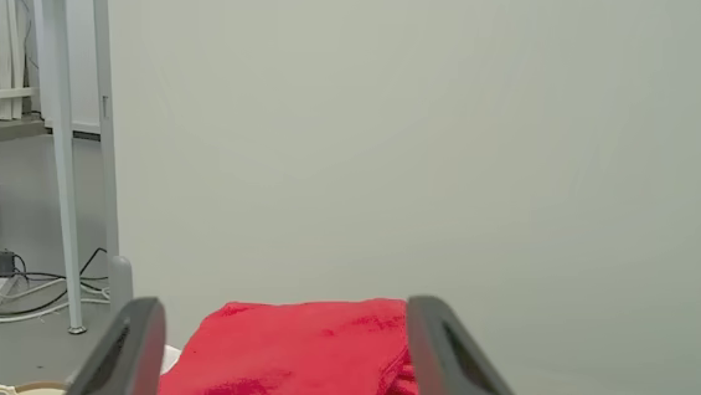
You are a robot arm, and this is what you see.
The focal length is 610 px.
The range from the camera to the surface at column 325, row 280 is 34.5 inches.
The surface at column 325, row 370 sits 12.0 inches from the camera.
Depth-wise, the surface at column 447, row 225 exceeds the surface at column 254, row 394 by 19.9 inches.
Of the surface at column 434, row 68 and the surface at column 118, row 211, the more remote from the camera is the surface at column 118, row 211.
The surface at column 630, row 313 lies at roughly 29.6 inches from the camera.
